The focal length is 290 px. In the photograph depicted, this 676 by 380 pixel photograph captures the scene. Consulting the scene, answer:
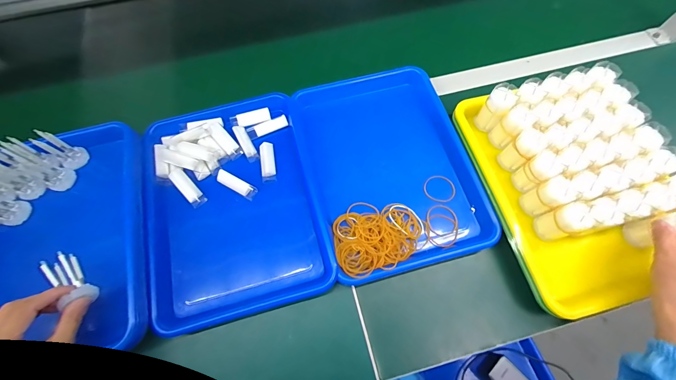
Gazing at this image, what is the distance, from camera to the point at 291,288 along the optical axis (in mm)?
408

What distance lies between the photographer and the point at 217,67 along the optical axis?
26.68 inches

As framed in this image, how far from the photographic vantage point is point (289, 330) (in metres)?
0.407

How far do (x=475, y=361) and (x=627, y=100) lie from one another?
1.766ft

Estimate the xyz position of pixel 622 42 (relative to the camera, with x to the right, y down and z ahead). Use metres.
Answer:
(0.582, -0.302, 0.595)

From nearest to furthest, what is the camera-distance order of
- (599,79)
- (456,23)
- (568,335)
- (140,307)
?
1. (140,307)
2. (599,79)
3. (456,23)
4. (568,335)

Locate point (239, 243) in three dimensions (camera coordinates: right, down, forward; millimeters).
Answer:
(-150, 82, 444)

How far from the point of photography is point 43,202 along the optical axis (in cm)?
43.8

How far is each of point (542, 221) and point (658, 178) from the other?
0.141 metres

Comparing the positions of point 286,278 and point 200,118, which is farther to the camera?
point 200,118

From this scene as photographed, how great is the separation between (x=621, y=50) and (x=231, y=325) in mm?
871

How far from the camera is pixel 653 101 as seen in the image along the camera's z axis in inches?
26.87

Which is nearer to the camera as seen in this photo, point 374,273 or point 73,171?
point 374,273

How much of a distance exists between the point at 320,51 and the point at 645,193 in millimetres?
636

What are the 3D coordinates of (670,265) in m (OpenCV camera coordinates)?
(0.364, 0.083, 0.319)

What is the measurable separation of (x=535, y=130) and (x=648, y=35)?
0.467m

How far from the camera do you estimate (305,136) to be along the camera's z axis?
47.9 cm

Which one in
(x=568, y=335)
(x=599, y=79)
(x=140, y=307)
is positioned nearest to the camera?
(x=140, y=307)

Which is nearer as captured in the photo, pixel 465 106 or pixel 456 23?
pixel 465 106

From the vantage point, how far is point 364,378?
378 mm

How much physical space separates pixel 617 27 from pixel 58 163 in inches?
43.22

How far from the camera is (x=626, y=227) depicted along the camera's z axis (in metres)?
0.406

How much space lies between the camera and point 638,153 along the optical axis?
39.0 cm
